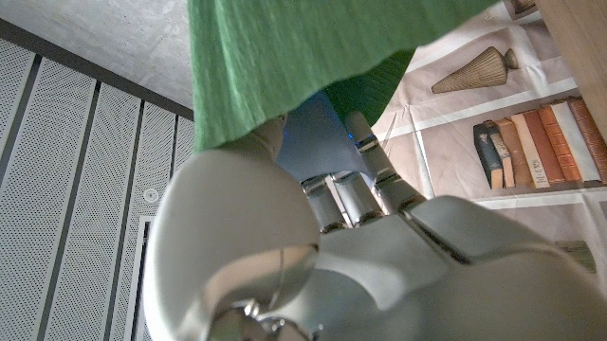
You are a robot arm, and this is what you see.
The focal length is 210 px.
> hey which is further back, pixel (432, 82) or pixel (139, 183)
pixel (139, 183)
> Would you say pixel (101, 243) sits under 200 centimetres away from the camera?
yep
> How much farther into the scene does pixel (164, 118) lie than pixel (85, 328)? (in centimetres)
approx. 45.2 centimetres
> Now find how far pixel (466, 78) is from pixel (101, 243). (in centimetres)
approx. 143.9 centimetres
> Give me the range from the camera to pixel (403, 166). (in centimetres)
approx. 46.5 centimetres
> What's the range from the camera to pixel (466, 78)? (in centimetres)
approx. 43.7 centimetres
